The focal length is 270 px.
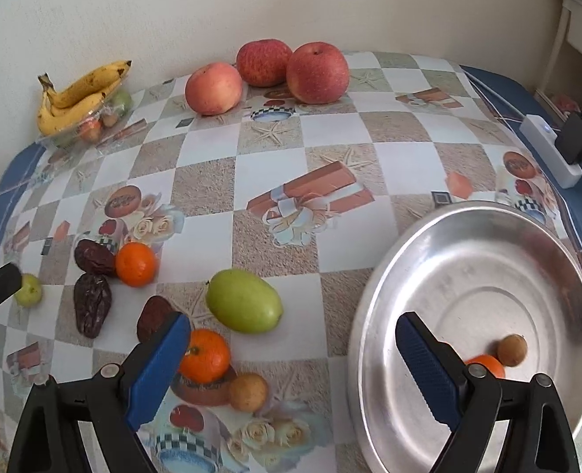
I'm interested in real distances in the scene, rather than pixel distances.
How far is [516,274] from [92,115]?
1.708 feet

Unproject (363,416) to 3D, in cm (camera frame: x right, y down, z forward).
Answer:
(3.7, 9.1, 11.2)

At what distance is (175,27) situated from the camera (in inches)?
11.81

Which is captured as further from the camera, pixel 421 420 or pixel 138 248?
pixel 138 248

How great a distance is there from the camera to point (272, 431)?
0.14m

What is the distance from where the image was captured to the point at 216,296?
15.3 centimetres

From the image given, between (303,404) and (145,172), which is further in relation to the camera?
(145,172)

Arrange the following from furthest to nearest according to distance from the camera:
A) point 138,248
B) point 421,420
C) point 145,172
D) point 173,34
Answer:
point 173,34 > point 145,172 > point 138,248 > point 421,420

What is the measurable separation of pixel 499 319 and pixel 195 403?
0.745 ft

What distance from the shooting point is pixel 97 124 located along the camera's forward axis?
301 millimetres

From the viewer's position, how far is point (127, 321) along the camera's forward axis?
0.589ft

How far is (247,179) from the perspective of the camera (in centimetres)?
22.9

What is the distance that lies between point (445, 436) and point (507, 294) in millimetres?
118

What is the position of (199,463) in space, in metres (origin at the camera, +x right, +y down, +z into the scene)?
(-0.061, 0.150, 0.124)

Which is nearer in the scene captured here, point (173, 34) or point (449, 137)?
point (449, 137)

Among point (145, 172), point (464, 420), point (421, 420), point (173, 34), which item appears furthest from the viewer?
point (173, 34)

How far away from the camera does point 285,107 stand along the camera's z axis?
284mm

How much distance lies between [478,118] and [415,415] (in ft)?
1.12

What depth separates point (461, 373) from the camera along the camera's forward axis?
0.07m

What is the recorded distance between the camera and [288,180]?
0.22 m

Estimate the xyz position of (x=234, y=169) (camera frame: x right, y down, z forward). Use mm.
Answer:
(-51, -60, 235)

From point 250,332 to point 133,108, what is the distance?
40.7cm

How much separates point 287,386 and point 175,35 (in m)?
0.48
